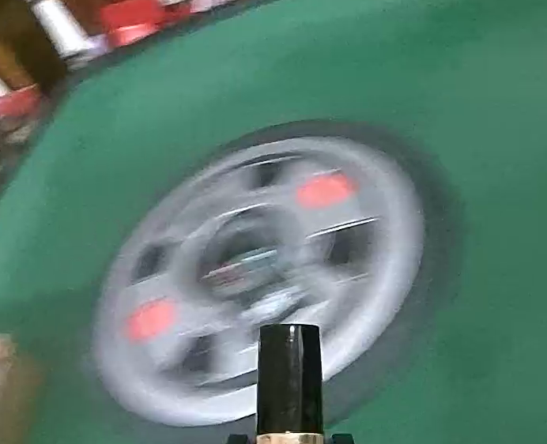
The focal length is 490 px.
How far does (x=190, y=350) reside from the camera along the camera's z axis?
9.51 inches

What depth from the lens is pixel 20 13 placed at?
83.7cm

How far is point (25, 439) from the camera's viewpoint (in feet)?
0.837

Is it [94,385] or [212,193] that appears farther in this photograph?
[212,193]

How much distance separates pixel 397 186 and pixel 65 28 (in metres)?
2.609

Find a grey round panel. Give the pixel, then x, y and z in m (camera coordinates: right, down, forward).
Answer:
(264, 280), at (-0.005, 0.030, 0.251)

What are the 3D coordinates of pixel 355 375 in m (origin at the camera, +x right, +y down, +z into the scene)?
(0.034, 0.063, 0.195)

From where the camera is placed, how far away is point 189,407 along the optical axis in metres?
0.219

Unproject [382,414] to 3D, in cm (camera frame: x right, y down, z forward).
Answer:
(4.4, 7.5, 17.8)

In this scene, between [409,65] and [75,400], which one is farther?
[409,65]

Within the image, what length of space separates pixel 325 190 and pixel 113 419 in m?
0.172

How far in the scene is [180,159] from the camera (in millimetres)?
375

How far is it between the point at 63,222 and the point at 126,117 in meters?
0.140

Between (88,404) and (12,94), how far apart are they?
2.579 m

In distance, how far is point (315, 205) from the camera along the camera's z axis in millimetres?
271

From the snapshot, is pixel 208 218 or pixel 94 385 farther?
pixel 208 218

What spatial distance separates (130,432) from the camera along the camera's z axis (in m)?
0.225

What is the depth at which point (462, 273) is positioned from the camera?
0.673ft
